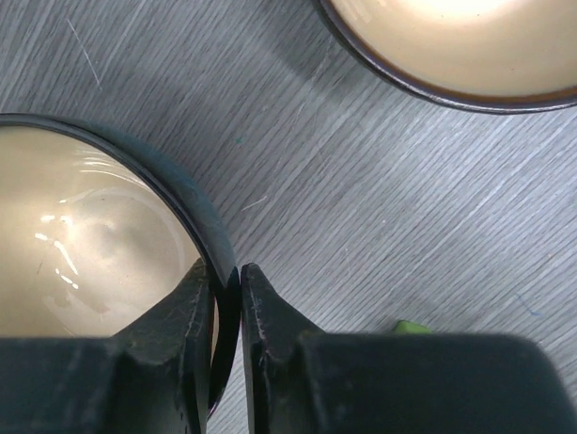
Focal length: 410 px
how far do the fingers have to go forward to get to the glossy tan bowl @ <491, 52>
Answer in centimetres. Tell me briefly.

3.6 cm from the fingertips.

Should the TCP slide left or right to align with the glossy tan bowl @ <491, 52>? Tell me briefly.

Right for the glossy tan bowl @ <491, 52>.

